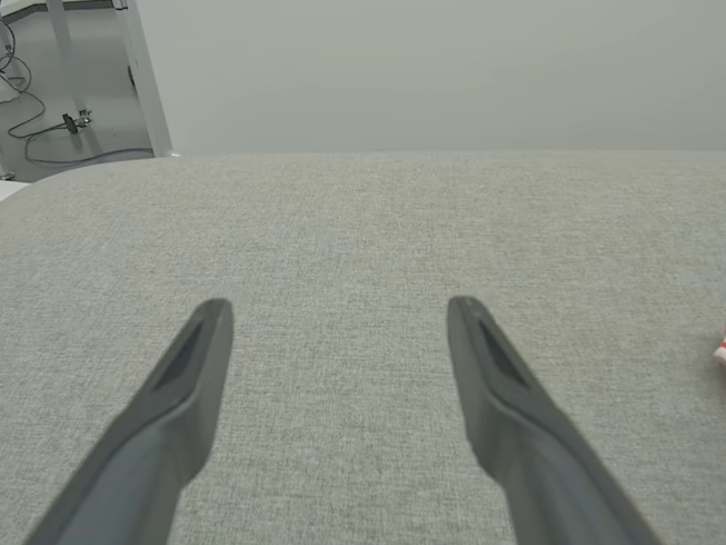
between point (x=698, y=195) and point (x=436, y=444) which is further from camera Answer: Point (x=698, y=195)
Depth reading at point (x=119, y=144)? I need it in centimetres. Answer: Around 134.8 cm
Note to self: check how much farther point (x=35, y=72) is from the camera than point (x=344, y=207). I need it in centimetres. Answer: Around 150.9 cm
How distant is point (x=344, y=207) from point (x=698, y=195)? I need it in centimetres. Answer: Around 21.4 cm
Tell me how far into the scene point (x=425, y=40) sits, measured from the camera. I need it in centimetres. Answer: Around 58.8 cm
